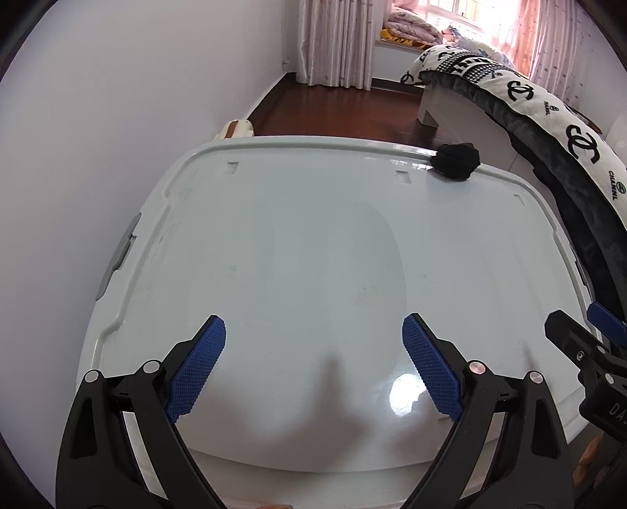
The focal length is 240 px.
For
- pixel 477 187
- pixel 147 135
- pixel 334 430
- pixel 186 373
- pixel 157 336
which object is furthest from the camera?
pixel 147 135

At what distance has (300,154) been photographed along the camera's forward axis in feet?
1.011

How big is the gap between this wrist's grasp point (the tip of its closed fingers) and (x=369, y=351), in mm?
68

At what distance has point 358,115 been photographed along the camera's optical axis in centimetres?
128.5

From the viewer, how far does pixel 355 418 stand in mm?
139

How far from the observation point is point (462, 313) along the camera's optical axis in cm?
18.7

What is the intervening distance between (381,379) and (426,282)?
9.8 centimetres

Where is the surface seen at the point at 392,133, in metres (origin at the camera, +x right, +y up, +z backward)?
(0.427, 0.677, -1.173)

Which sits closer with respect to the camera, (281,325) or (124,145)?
(281,325)

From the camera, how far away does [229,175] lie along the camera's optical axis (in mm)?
281

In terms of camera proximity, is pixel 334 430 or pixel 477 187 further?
pixel 477 187

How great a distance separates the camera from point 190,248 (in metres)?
0.218

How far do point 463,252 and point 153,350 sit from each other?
31.3cm

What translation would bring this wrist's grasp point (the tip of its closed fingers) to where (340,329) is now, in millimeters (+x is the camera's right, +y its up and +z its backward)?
(19, -23, -49)

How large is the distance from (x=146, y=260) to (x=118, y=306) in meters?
0.059

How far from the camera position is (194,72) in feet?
1.558

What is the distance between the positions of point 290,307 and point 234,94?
0.973 m

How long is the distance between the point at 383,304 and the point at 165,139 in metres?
0.596

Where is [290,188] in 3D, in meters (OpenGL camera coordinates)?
(-0.029, 0.076, -0.268)

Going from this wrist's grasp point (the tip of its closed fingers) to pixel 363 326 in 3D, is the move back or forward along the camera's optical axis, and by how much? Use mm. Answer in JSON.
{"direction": "forward", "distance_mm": 51}

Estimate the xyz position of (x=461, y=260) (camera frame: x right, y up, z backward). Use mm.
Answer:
(152, -6, -220)

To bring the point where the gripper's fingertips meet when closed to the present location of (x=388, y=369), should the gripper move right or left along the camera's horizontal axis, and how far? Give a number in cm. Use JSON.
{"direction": "right", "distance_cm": 5.4}

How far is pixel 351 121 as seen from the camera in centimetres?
123.4

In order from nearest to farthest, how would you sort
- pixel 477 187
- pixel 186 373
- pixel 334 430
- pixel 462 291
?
pixel 186 373, pixel 334 430, pixel 462 291, pixel 477 187

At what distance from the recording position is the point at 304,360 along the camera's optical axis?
0.540 ft

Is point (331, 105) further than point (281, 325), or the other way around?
point (331, 105)

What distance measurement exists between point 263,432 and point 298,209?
20.9 centimetres
